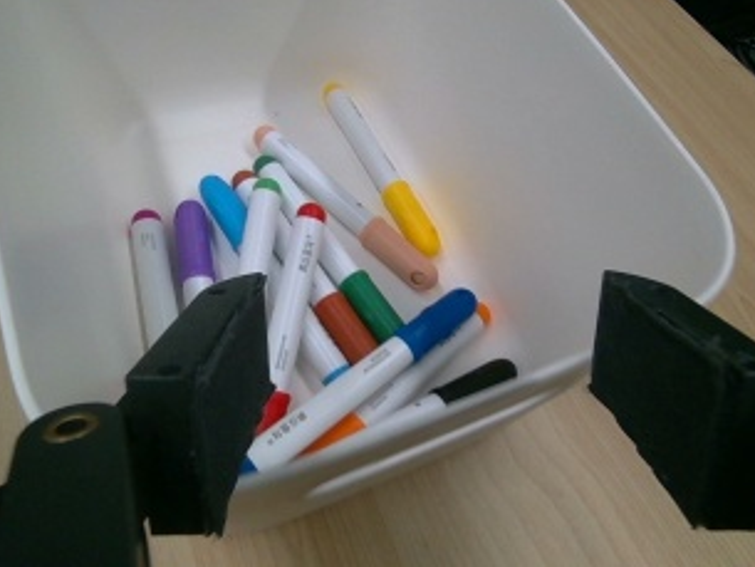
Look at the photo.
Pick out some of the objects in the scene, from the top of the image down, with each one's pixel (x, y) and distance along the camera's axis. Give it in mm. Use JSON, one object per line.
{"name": "yellow marker", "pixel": [402, 204], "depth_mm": 294}
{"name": "blue marker", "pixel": [224, 204], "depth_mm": 272}
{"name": "purple marker", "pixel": [191, 224], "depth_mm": 265}
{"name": "pink marker", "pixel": [149, 246], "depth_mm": 262}
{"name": "green marker", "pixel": [355, 283], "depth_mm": 257}
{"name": "pink marker", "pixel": [290, 303], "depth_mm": 244}
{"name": "brown marker", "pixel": [337, 315], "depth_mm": 251}
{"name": "blue marker", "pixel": [439, 320], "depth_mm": 251}
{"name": "black marker", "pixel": [488, 375], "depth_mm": 252}
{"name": "orange marker", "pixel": [409, 385], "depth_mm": 246}

